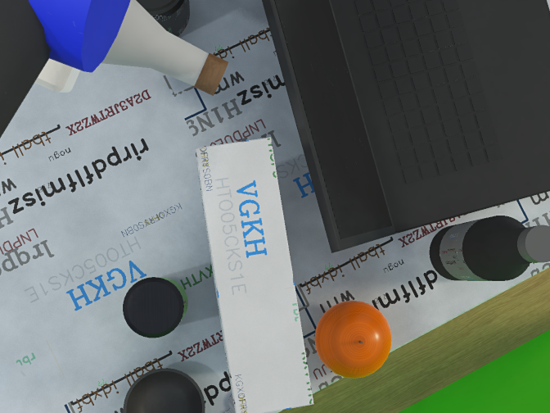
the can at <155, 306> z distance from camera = 70.7 cm.
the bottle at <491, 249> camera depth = 70.3 cm.
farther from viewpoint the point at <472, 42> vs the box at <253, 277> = The point at <472, 42>.
